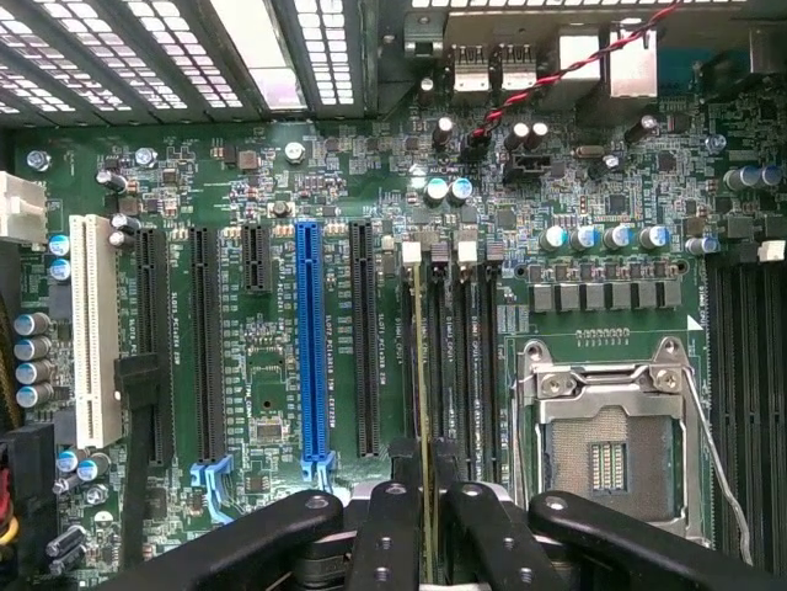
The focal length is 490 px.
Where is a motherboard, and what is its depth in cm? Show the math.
Position in the image: (324, 289)
Opposite edges: (49, 357), (708, 311)
Size in the image = sqrt((708 - 49)^2 + (357 - 311)^2) = 661 px
Physical size ≈ 26.7 cm
Distance = focal length * physical size / size in the image = 490 * 26.7 / 661 = 19.8 cm
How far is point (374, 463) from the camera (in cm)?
19.4
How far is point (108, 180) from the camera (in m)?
0.18
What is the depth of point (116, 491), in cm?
19.2
